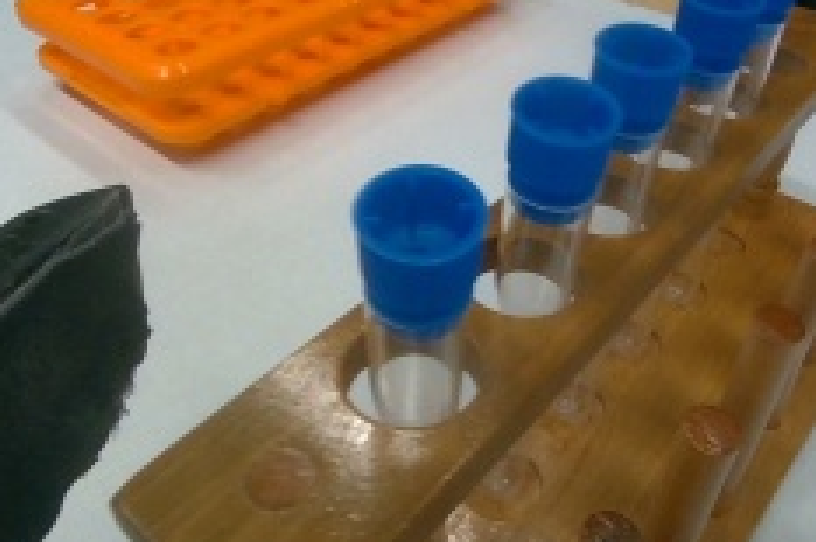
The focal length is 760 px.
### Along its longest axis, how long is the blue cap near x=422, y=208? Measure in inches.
0.9

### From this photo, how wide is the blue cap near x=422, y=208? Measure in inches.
0.6

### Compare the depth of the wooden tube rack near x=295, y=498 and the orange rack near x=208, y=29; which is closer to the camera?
wooden tube rack

